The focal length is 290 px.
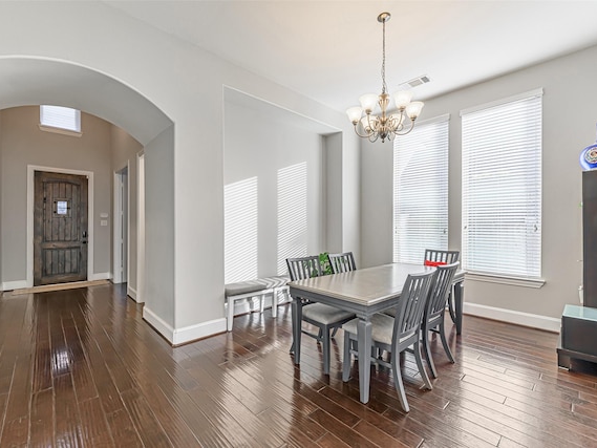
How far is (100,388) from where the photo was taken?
87.1 inches

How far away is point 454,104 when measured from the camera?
434 centimetres

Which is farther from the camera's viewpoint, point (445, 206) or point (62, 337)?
point (445, 206)

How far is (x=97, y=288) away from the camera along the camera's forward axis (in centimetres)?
557

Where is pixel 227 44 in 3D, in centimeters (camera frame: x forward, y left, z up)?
(319, 80, 199)

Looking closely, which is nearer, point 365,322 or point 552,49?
point 365,322

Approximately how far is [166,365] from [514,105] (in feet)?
16.6

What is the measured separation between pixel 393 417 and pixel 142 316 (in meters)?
3.42

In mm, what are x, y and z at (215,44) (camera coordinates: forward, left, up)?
(3199, 927, 1995)

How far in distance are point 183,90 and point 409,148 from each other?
11.7ft

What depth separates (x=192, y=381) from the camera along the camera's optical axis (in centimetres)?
235

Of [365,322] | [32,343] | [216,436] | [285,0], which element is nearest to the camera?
[216,436]

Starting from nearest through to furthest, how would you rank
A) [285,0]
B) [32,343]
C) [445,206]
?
1. [285,0]
2. [32,343]
3. [445,206]

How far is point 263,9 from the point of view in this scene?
8.72ft

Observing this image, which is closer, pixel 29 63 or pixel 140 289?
pixel 29 63

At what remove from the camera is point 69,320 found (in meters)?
3.72

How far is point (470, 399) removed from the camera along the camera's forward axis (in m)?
2.16

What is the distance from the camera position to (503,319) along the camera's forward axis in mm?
3875

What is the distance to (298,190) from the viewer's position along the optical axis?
502 cm

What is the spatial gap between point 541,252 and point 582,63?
2.20m

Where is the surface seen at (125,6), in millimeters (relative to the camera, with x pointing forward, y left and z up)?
(2644, 1608, 2012)

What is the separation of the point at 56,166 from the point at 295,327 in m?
6.23

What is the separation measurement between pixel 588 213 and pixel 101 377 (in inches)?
182
